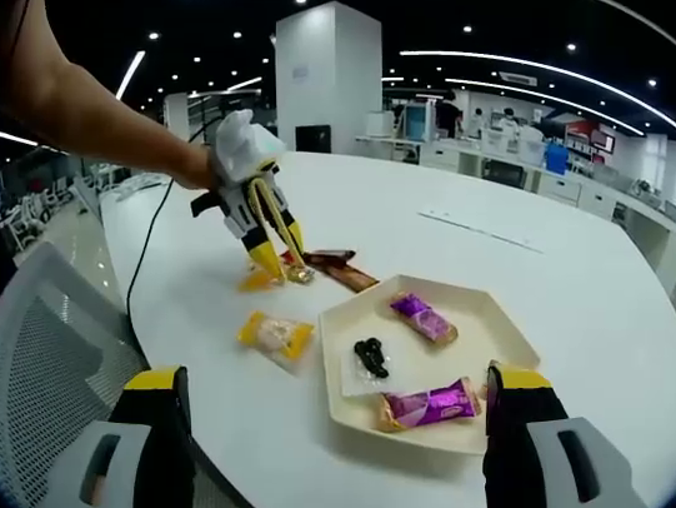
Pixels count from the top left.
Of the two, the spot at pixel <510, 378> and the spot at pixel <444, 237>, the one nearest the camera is the spot at pixel <510, 378>.
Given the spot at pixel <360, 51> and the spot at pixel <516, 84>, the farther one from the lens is the spot at pixel <516, 84>.
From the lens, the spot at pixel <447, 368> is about 0.22 m away.
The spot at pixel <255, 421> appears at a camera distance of 0.18 m.
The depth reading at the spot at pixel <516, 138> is 1.79 m.
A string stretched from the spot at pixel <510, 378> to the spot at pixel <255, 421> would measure 0.19 m.
